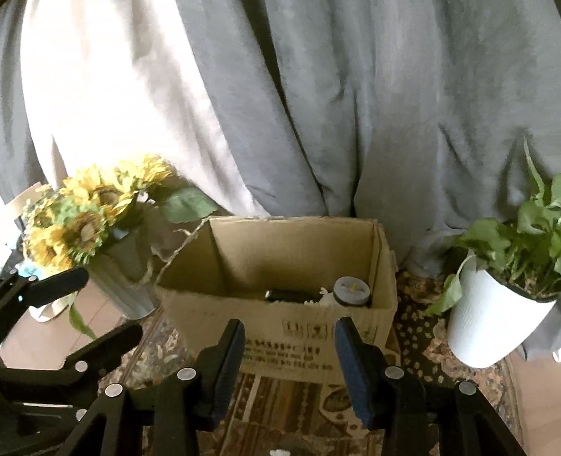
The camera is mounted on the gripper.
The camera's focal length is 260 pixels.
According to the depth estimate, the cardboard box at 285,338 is 0.217 m from the camera.
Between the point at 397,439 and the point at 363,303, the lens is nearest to the point at 397,439.
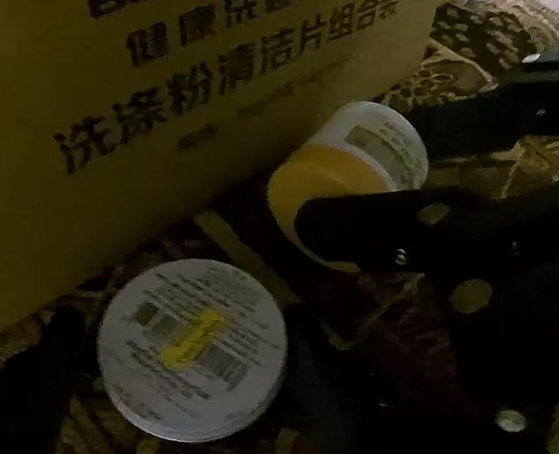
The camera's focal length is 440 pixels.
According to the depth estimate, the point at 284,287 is 0.135 m from the camera.
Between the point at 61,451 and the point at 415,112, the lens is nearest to the point at 61,451.
